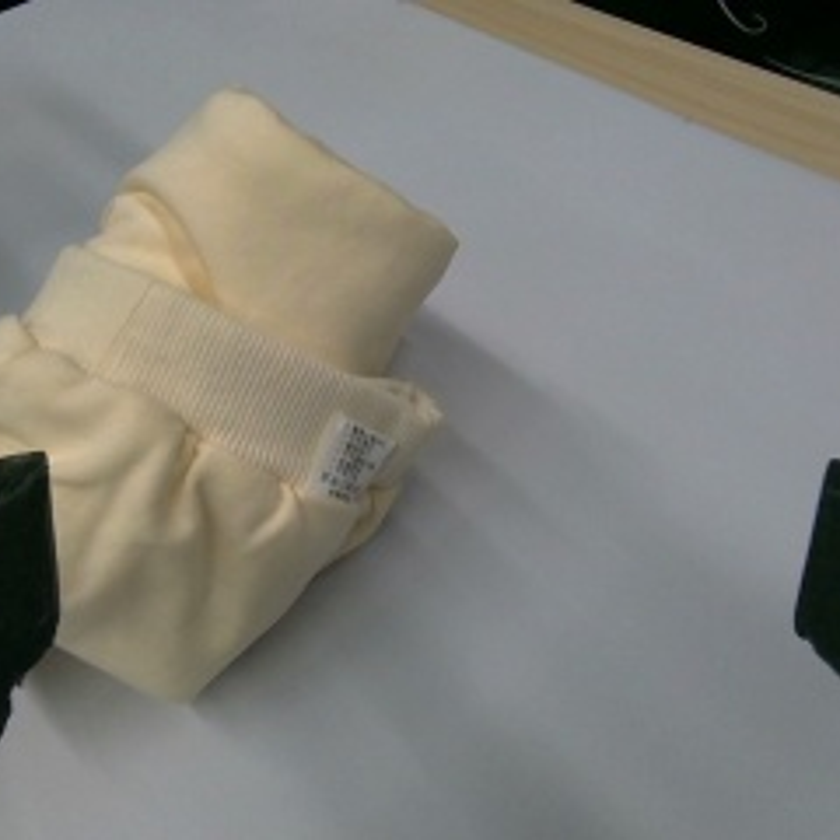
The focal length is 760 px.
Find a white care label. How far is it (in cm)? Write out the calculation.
Location: (358, 449)
Edges: (333, 495), (367, 427)
Apparent size = √((367 − 333)² + (495 − 427)²) = 76 px
Actual size ≈ 1.9 cm
Depth = focal length × actual size / apparent size = 760 × 1.9 / 76 = 19.0 cm
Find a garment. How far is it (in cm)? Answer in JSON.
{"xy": [183, 369], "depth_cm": 17.2}
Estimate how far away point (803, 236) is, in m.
0.29
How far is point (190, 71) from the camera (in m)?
0.43
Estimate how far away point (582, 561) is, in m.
0.22
